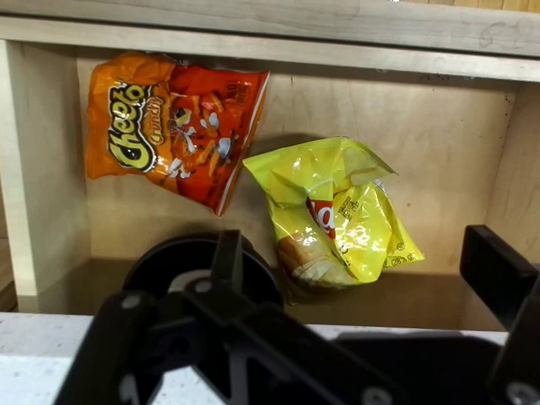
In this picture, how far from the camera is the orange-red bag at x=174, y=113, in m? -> ~0.283 meters
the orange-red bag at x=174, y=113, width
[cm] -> ~11.3 centimeters
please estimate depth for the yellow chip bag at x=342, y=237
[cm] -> ~34.3 centimeters
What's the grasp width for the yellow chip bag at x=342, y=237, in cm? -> ~10.0 centimeters
